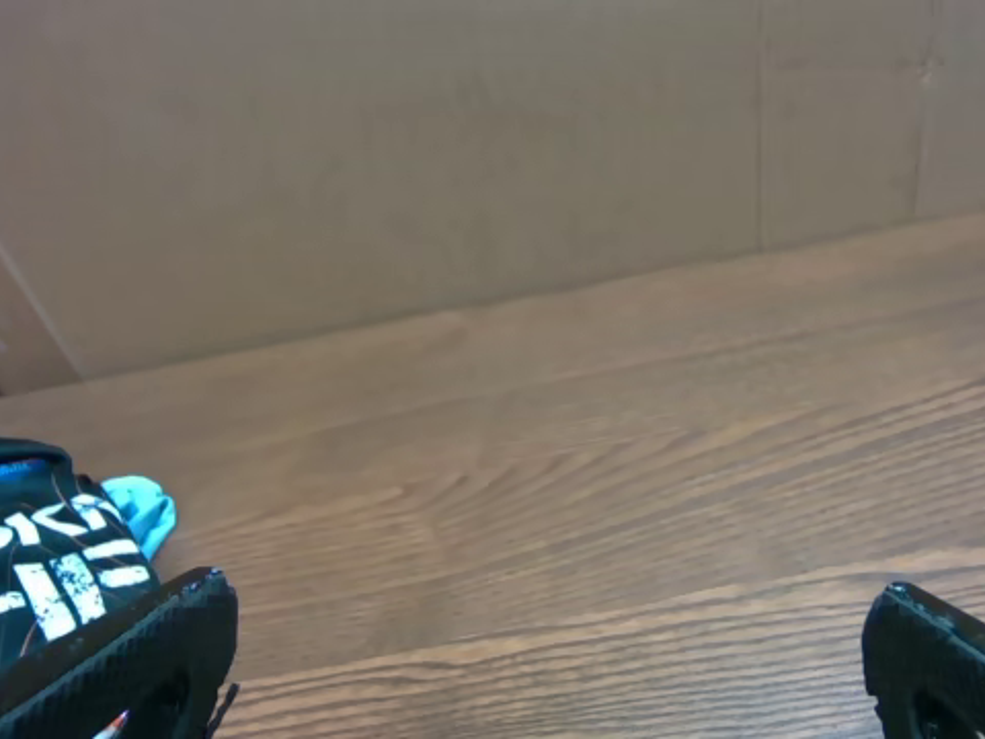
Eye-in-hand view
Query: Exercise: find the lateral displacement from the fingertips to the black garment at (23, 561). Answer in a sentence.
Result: To line the gripper up with the black garment at (23, 561), it needs to move 24.7 cm to the left.
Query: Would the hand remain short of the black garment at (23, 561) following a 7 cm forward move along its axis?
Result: Yep
